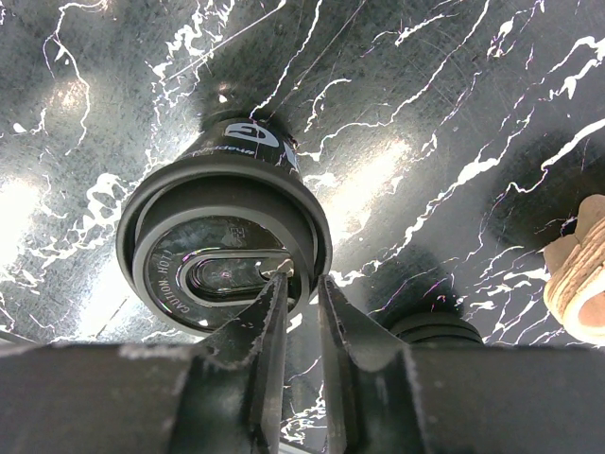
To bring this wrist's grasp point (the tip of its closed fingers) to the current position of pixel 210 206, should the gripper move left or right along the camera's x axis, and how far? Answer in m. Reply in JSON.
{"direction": "left", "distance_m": 0.031}

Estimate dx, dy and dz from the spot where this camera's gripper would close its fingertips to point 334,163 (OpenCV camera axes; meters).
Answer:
(0.020, -0.064, 0.093)

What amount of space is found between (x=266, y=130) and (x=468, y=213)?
0.527ft

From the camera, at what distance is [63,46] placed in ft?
0.651

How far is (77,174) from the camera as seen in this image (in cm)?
24.1

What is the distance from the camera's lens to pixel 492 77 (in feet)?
0.706

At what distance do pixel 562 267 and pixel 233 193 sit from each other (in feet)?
0.747

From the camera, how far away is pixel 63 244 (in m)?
0.272

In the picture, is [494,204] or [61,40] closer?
[61,40]

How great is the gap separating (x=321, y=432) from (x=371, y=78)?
39.8cm

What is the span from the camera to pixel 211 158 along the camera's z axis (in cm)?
13.4

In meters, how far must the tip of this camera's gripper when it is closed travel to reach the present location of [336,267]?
0.146

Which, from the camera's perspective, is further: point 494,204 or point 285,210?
point 494,204

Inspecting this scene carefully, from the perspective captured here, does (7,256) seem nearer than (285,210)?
No

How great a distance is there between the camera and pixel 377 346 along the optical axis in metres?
0.077

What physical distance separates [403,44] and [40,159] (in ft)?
0.765

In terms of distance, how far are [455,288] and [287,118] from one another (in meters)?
0.198

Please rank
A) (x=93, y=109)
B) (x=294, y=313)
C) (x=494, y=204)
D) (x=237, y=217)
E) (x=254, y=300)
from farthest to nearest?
1. (x=494, y=204)
2. (x=93, y=109)
3. (x=294, y=313)
4. (x=237, y=217)
5. (x=254, y=300)

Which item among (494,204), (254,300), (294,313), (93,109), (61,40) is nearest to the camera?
(254,300)

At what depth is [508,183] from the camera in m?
0.256

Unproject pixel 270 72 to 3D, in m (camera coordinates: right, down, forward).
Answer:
(-0.020, -0.090, 0.210)

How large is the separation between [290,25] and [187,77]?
0.065 meters

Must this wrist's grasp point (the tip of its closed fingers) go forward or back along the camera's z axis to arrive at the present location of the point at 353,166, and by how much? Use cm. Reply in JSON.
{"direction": "forward", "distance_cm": 9.6}

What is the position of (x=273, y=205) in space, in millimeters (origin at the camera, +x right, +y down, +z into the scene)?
(-12, -9, 135)

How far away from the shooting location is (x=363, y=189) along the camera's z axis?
0.255 m

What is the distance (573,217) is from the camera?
10.77 inches

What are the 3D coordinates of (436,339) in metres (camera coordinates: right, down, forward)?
(0.101, 0.084, 0.287)
